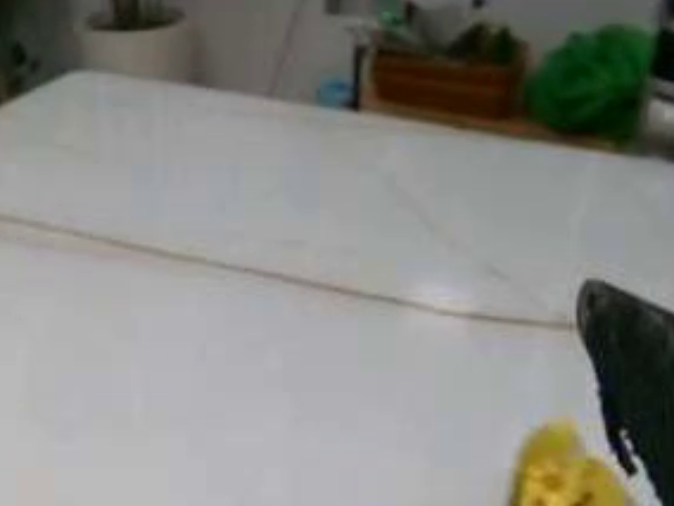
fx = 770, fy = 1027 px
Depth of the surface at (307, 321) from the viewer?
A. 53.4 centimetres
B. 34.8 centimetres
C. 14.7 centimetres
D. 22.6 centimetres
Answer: A
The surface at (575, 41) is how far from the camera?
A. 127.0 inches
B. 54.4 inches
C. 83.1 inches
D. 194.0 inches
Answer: C
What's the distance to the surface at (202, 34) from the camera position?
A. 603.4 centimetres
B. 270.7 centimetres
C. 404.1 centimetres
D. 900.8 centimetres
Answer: B
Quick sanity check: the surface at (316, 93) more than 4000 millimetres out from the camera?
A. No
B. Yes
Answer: A
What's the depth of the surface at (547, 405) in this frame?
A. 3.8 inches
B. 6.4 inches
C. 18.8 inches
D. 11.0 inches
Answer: C
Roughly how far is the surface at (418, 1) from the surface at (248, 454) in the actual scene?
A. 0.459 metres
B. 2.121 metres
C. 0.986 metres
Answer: B
